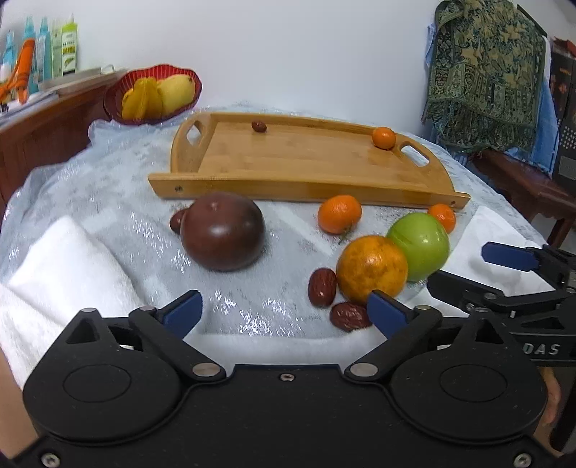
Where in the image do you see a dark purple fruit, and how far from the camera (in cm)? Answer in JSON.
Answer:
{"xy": [222, 236], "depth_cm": 18.1}

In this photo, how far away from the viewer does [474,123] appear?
2.209ft

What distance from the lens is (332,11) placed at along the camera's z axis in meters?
0.57

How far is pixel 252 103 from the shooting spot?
2.376 feet

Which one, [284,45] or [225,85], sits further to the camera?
[225,85]

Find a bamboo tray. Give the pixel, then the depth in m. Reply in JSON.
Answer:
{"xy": [310, 187], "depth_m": 0.264}

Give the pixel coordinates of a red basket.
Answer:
(133, 78)

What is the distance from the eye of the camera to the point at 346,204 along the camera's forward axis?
0.23 metres

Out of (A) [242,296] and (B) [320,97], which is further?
(B) [320,97]

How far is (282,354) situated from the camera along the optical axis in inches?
6.10

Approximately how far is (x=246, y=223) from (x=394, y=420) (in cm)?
16.3

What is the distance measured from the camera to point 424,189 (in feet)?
0.92

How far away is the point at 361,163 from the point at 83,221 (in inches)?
14.03

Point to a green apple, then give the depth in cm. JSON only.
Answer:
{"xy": [419, 245], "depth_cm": 19.4}

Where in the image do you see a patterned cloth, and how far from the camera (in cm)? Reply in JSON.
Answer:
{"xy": [486, 72], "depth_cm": 59.5}

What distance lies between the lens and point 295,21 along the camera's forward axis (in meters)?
0.59

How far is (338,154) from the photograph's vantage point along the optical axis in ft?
1.24

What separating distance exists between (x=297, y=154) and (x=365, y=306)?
0.783 ft

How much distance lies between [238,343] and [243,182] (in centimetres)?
15.0

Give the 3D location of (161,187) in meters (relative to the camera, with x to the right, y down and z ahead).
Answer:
(-0.123, -0.039, 0.242)

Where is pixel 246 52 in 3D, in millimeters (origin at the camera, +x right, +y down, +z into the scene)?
(-111, -486, 632)

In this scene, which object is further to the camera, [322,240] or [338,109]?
[338,109]
